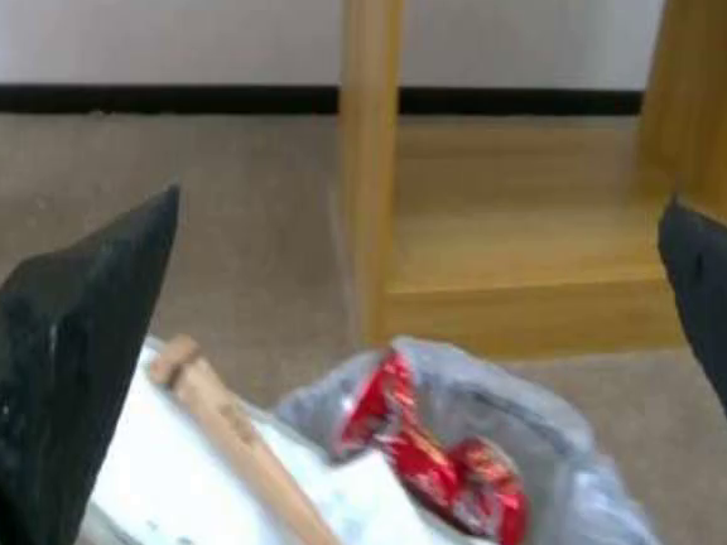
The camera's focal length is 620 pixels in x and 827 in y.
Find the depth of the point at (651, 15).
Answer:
about 134 centimetres
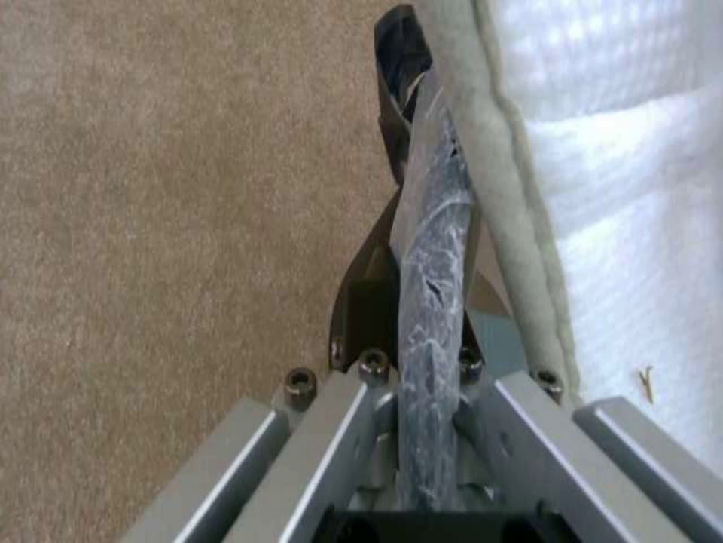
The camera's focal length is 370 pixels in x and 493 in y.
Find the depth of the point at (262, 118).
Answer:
about 48 centimetres
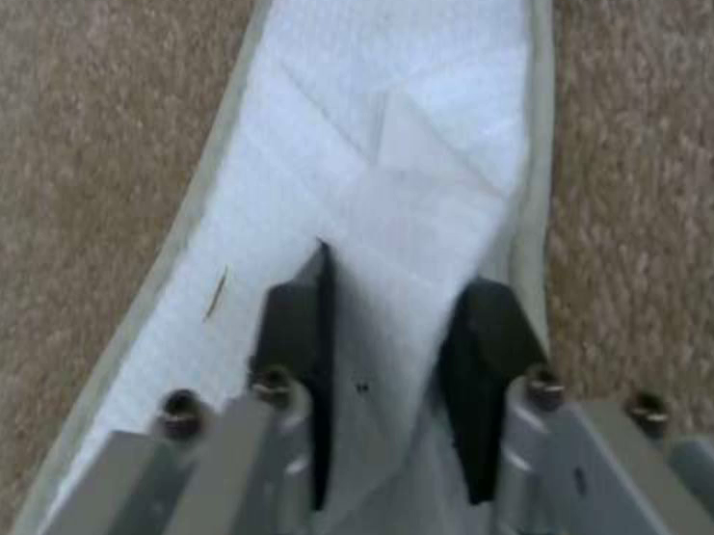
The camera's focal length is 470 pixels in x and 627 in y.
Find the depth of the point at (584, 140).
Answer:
about 14 centimetres
